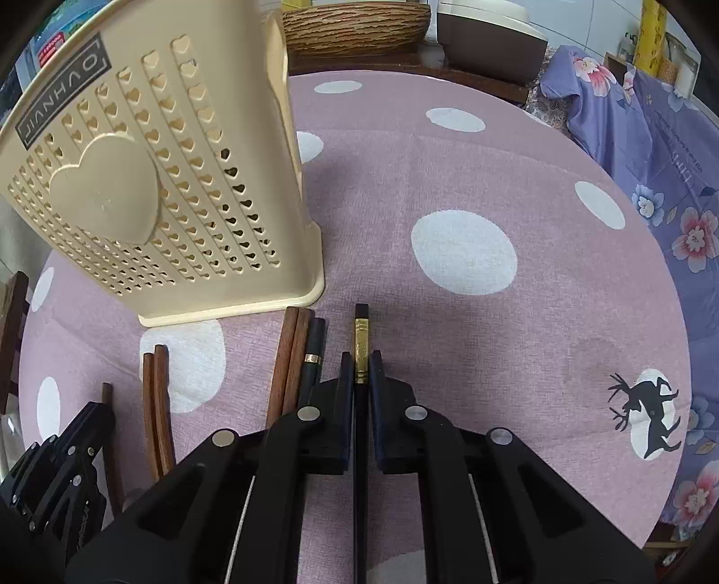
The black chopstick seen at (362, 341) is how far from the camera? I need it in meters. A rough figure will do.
0.13 meters.
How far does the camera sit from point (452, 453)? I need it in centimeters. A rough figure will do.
6 centimeters.
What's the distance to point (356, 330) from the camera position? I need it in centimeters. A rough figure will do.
13 centimeters.
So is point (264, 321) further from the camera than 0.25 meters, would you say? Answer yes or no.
No.
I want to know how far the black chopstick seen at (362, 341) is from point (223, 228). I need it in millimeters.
78 millimeters.
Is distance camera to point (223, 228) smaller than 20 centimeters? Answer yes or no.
Yes.
